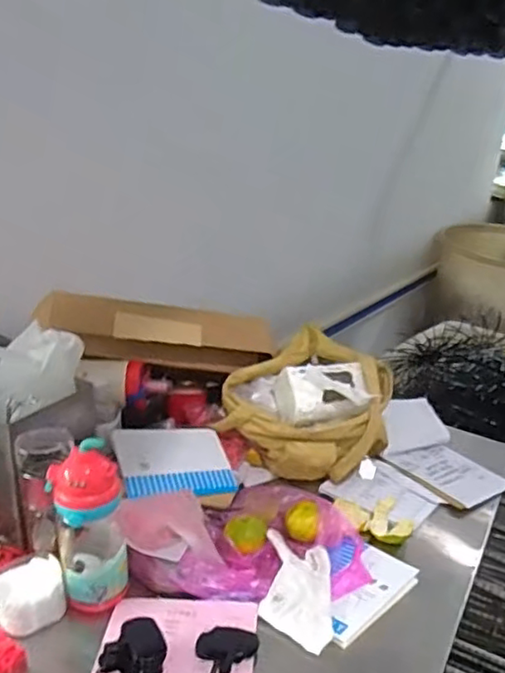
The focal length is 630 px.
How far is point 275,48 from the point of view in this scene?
149.7cm

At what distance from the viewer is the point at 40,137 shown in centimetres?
120.8

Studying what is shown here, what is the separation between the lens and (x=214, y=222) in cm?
157.0

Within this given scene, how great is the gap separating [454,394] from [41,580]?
102.1 centimetres

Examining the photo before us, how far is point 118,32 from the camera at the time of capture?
1.269 m

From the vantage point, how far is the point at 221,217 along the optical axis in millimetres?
1576

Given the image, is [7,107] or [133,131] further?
[133,131]

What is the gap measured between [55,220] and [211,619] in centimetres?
84.3

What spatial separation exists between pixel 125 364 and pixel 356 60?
103.5 centimetres

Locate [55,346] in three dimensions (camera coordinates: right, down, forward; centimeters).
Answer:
(-25.8, 1.7, 86.4)

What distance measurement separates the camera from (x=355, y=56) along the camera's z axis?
1.610 metres

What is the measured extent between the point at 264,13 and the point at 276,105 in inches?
7.47

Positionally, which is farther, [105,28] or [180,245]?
[180,245]

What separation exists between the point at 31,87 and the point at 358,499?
88.7 centimetres

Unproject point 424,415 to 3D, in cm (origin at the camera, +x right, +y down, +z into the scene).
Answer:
(33.7, 15.5, 120.0)

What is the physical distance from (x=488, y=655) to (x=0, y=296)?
1.083 m

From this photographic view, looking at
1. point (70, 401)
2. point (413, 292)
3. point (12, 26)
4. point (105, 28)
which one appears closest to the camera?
point (70, 401)

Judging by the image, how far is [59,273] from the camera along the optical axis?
1319mm

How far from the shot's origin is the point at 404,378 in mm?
1629

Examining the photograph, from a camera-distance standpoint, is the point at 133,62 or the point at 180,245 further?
the point at 180,245

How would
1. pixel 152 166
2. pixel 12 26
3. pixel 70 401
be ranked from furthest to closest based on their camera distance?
1. pixel 152 166
2. pixel 12 26
3. pixel 70 401

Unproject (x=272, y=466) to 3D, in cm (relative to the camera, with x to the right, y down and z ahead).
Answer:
(3.4, 22.3, 106.7)

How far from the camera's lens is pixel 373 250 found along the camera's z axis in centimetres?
227.8
